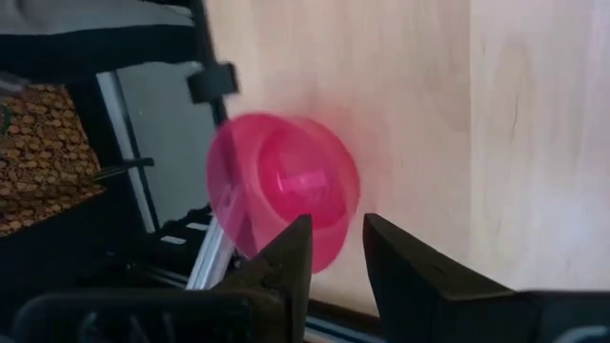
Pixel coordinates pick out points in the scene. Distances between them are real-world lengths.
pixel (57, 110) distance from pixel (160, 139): 41.1cm
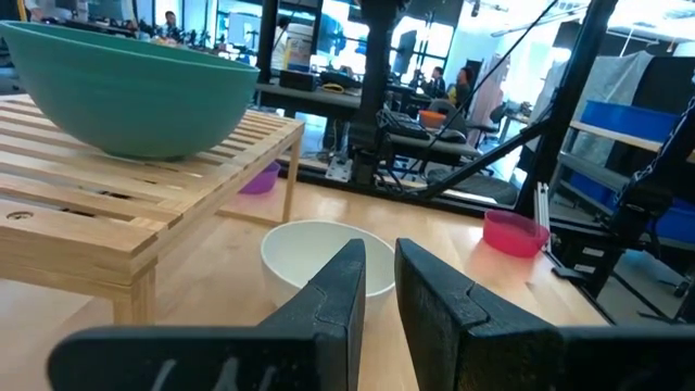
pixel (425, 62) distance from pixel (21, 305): 446.7cm
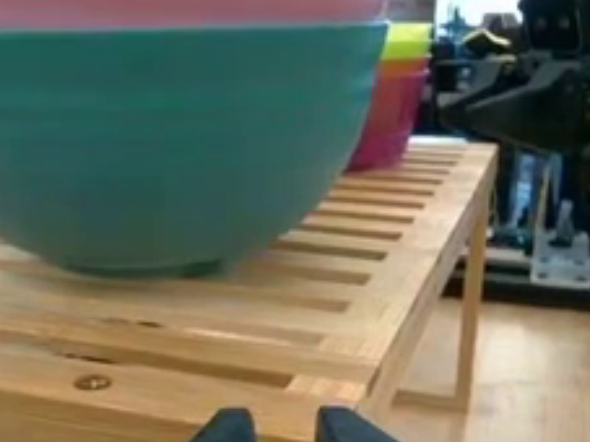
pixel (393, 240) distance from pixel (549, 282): 49.1cm
